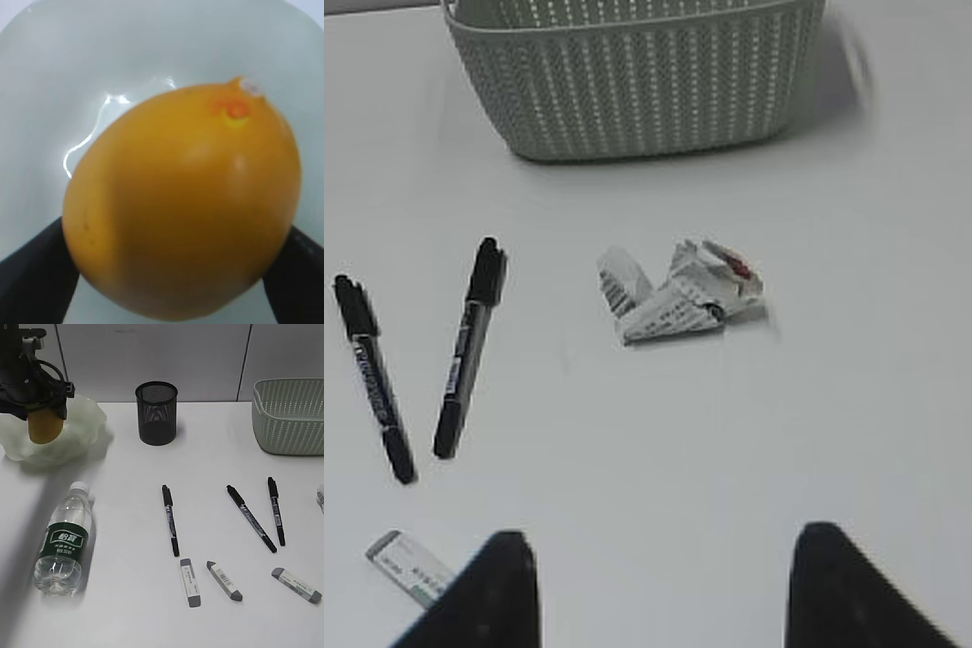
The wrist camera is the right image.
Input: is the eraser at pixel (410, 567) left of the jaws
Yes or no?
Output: Yes
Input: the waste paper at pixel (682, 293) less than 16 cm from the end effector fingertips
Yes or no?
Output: No
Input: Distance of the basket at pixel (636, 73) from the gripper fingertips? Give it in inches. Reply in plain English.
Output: Right now, the basket at pixel (636, 73) is 16 in from the gripper tips.
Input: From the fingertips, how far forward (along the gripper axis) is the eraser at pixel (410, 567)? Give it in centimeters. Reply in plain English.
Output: In the pointing direction, the distance still to close between the jaws and the eraser at pixel (410, 567) is 21 cm.
